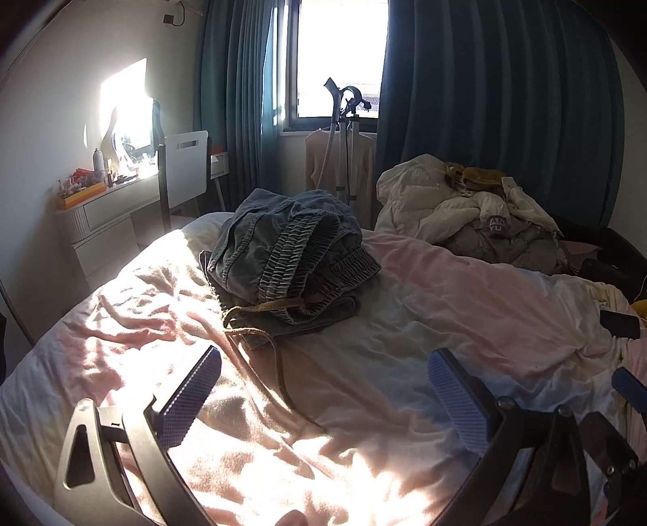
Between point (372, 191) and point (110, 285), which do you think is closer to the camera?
point (110, 285)

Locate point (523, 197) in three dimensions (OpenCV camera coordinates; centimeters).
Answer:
(87.7, -34.2, 77.1)

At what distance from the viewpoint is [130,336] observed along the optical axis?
0.891ft

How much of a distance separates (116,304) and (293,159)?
4.722 feet

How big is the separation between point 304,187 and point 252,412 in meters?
1.51

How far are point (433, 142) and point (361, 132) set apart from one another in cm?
44.0

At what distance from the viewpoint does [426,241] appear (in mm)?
865

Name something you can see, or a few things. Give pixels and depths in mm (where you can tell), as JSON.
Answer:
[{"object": "garment steamer stand", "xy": [345, 134], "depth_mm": 1082}, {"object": "dressing table", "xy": [106, 202]}]

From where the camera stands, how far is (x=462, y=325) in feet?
1.03

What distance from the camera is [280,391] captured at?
0.24 meters

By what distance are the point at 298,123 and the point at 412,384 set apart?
171.9cm

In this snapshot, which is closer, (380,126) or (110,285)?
(110,285)

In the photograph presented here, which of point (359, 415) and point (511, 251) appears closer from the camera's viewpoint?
point (359, 415)

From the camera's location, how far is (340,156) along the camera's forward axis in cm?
114.8

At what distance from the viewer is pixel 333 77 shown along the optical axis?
1.23 metres

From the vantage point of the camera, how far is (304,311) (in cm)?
30.9

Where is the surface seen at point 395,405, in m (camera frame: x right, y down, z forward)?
(0.075, 0.133, 0.223)

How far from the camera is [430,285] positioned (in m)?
0.39
